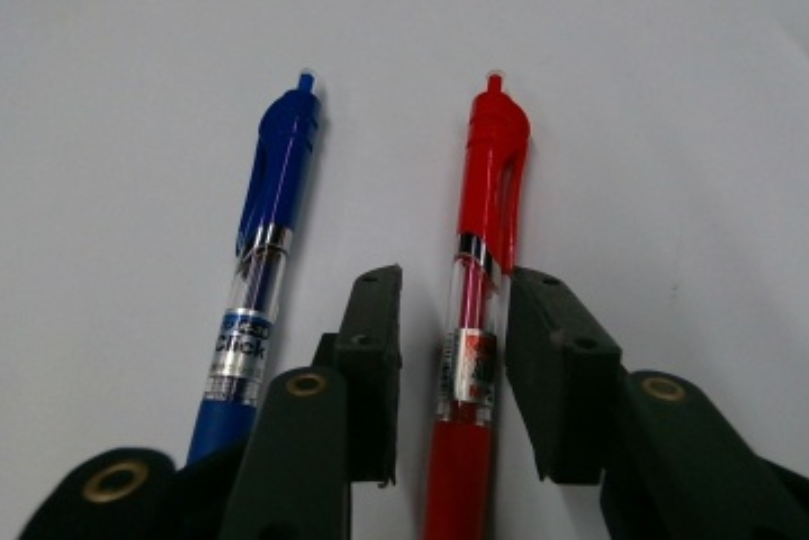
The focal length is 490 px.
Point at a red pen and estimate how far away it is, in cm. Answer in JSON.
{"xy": [457, 480], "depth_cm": 9.4}
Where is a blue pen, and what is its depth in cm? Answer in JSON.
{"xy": [288, 122], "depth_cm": 13.3}
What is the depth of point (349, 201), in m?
0.133
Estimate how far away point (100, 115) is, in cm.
15.5
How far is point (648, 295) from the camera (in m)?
0.114
